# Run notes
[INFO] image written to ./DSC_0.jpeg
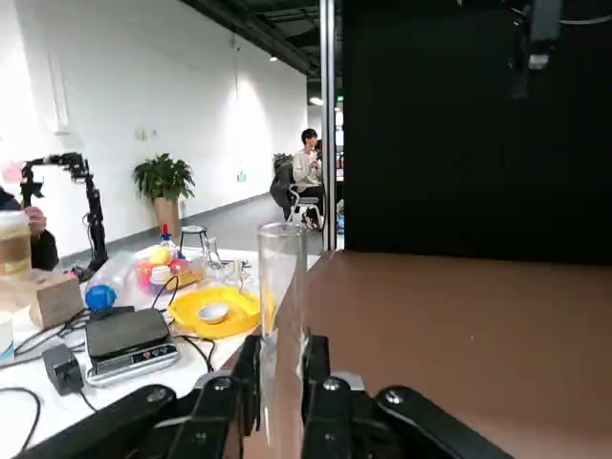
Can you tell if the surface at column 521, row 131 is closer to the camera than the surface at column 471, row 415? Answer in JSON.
{"answer": false}
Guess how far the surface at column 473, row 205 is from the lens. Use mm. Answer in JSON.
{"answer_mm": 1171}
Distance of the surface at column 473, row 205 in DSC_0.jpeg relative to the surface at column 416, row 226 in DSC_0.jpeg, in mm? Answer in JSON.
{"answer_mm": 189}
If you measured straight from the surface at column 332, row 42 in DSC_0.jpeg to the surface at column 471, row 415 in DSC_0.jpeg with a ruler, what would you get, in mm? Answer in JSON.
{"answer_mm": 1077}
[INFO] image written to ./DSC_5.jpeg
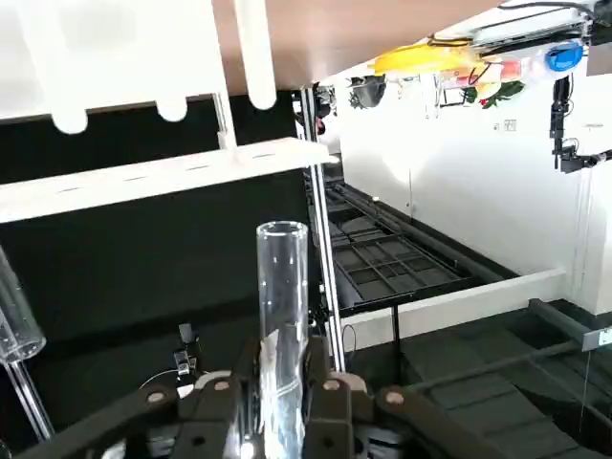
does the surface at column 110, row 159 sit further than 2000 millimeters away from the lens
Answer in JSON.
{"answer": false}
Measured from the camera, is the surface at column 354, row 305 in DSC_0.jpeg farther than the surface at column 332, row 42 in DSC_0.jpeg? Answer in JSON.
{"answer": false}
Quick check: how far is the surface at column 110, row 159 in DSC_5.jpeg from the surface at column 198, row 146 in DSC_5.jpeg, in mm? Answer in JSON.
{"answer_mm": 280}
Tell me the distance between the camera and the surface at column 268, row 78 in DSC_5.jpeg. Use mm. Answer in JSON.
{"answer_mm": 119}
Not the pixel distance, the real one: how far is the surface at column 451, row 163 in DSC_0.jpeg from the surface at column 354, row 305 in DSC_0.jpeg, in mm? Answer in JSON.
{"answer_mm": 595}
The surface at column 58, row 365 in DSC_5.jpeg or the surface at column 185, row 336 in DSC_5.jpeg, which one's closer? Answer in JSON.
{"answer": "surface at column 185, row 336 in DSC_5.jpeg"}
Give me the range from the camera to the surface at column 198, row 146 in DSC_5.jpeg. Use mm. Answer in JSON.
{"answer_mm": 1243}
